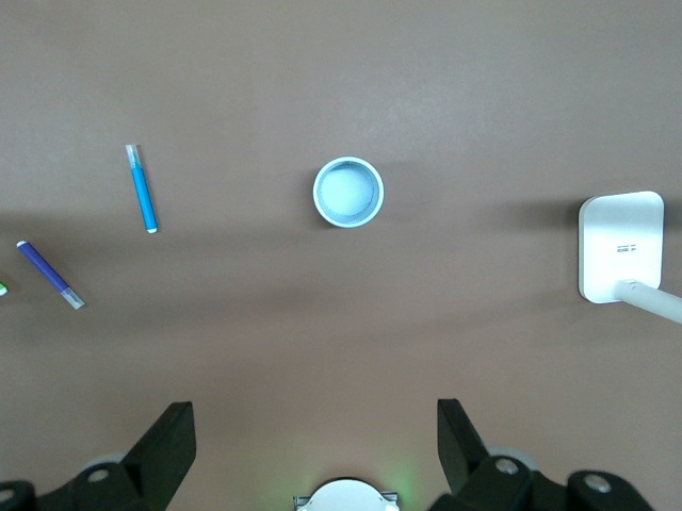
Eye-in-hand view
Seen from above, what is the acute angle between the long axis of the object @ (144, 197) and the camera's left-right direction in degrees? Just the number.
80
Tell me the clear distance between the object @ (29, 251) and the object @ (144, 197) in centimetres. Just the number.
16.7
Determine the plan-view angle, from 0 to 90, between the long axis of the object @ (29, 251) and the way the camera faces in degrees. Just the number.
39
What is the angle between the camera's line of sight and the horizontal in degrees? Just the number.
77
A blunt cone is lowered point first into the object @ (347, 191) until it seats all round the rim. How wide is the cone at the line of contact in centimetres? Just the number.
8.2
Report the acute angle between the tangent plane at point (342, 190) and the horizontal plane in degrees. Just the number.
9
